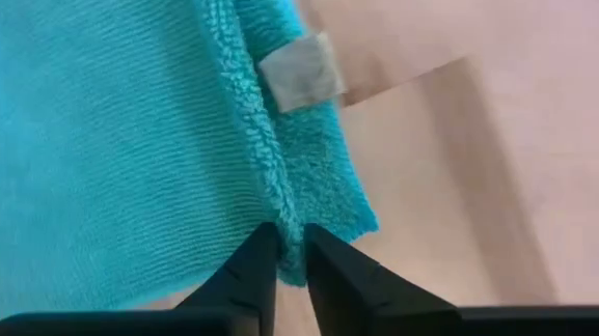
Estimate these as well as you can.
estimated width of the small grey fabric label - 2.2 centimeters
direct distance the small grey fabric label seen at <300, 70>–the small teal-blue microfiber towel seen at <123, 154> - 6.9 centimeters
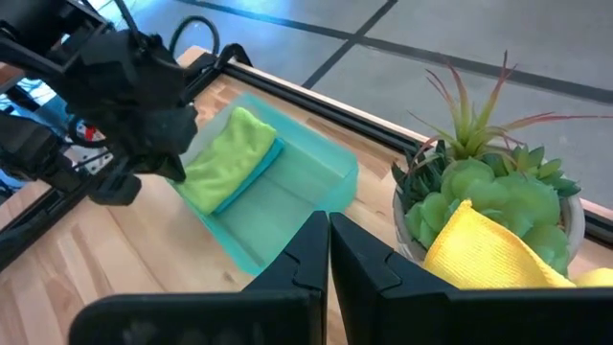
direct distance the yellow towel seen at <480, 258>–the green towel seen at <222, 166> - 35.9 centimeters
